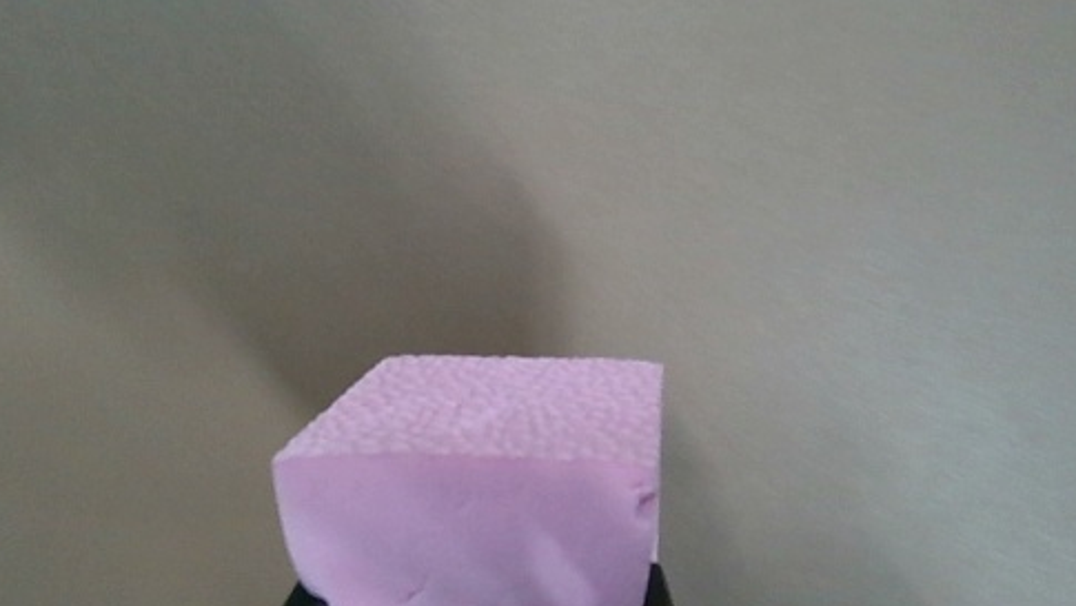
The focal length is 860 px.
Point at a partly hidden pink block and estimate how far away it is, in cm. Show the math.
Location: (471, 500)
Opposite edges: (308, 586), (641, 595)
Span in the image = √((641 − 308)² + (595 − 586)²) = 333 px
Real span ≈ 5.2 cm
Distance = focal length × real span / span in the image = 860 × 5.2 / 333 = 13.4 cm
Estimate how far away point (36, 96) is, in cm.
23.7
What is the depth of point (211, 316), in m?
0.245
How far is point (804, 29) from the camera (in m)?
0.216
